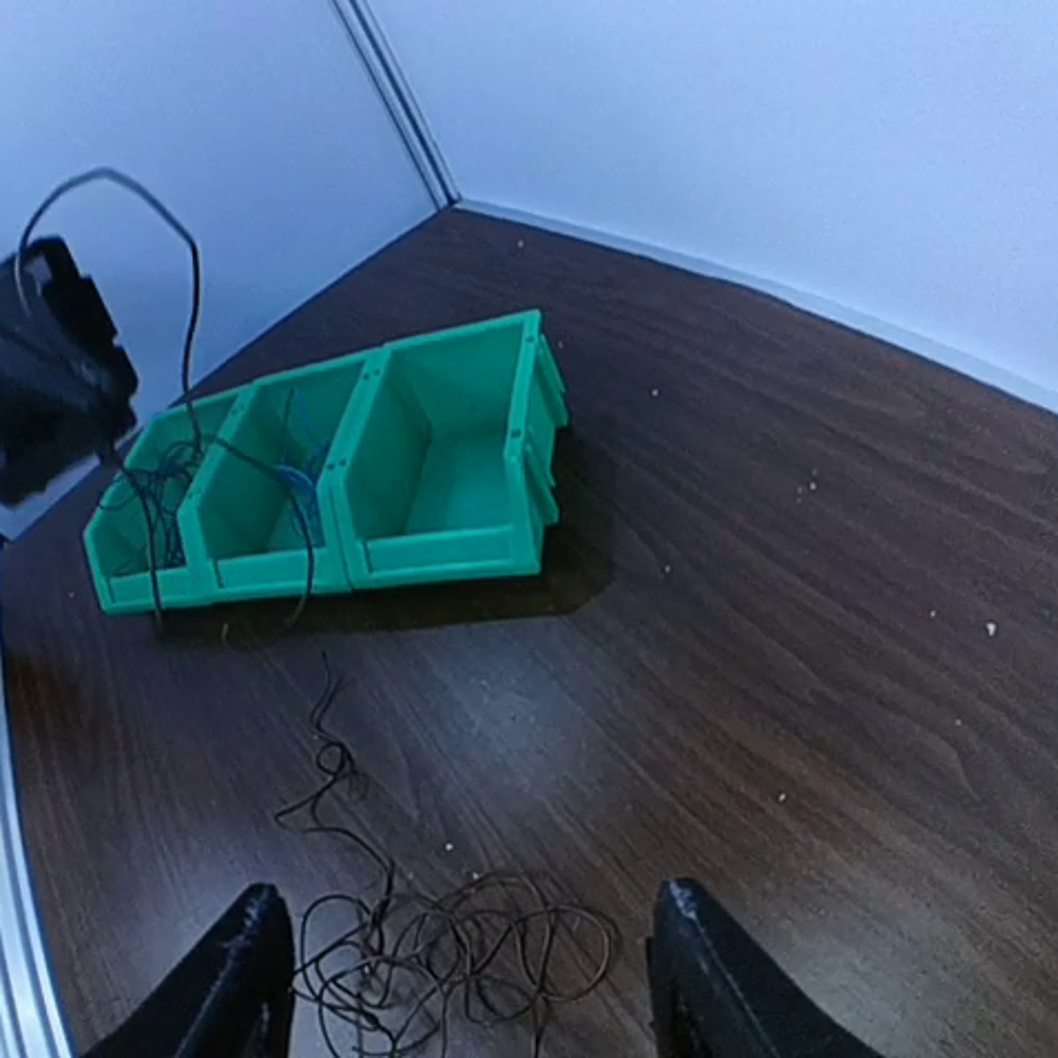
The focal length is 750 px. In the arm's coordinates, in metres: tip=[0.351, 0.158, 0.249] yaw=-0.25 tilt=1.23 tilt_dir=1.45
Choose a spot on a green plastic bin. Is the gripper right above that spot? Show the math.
Green plastic bin: at (441, 488)
Where the gripper would land: (678, 1043)
Gap right in the image ≈ -0.105 m
Gap up in the image ≈ 0.365 m
Image right, in the arm's axes = (cos(yaw), sin(yaw)) = (cos(-0.25), sin(-0.25)) = (0.969, -0.247)
Image up, in the arm's axes = (-sin(yaw), cos(yaw)) = (0.247, 0.969)
Move = gap right × image right + gap up × image up = -0.105 × (0.969, -0.247) + 0.365 × (0.247, 0.969) = (-0.012, 0.380) m
New position = tip + move = (0.351, 0.158) + (-0.012, 0.380) = (0.339, 0.538) m
Distance to move = √((-0.012)² + 0.380²) = 0.380 m
Lined up (within 0.02 m)? 0.380 ≥ 0.02, so no
